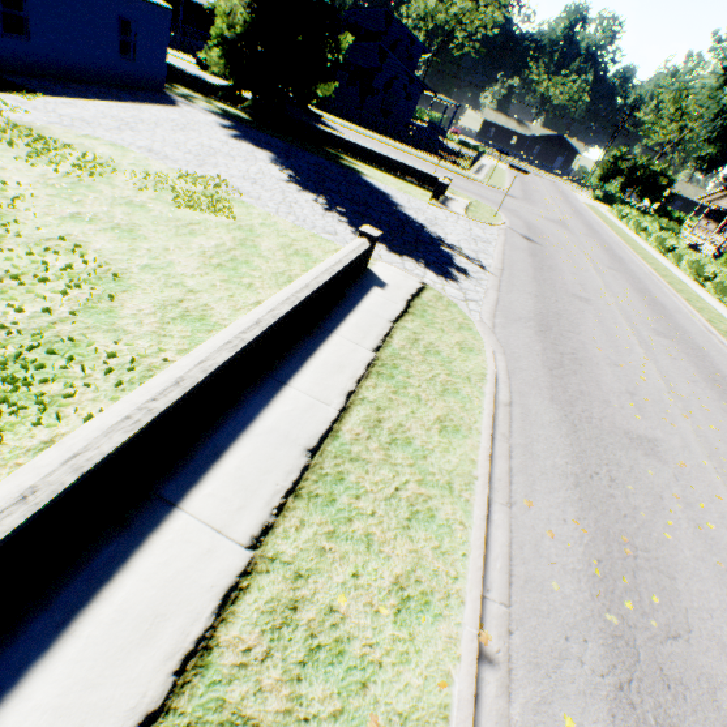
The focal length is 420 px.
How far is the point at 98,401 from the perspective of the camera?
177 inches

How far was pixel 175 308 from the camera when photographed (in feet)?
20.6

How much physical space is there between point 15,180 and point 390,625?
10002 millimetres

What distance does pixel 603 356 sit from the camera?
10901mm

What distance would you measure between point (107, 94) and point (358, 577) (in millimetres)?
19989

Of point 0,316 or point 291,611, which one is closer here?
point 291,611

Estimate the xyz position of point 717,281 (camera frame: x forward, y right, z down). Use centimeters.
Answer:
(2487, 2018, -479)

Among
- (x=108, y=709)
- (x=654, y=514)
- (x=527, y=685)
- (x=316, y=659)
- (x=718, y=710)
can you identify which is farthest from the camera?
(x=654, y=514)

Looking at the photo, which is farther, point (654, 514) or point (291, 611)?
point (654, 514)

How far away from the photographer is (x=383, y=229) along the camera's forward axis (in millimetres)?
13498

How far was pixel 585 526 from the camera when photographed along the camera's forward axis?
5.74 m

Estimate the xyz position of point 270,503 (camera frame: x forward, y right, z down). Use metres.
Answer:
(4.19, -0.94, 1.38)

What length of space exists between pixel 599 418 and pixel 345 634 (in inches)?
265

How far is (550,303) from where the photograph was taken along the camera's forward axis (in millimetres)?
13034

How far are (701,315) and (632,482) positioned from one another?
16282mm

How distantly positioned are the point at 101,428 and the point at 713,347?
18.9m

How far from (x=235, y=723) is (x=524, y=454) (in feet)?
16.4

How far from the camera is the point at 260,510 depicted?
4.09 metres

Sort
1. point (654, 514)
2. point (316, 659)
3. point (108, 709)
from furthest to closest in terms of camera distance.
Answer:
point (654, 514), point (316, 659), point (108, 709)

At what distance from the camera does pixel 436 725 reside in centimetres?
327

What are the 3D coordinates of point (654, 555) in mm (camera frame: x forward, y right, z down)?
(5767, 3760, 2473)

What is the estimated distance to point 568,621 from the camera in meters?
4.52

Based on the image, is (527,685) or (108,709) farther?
(527,685)
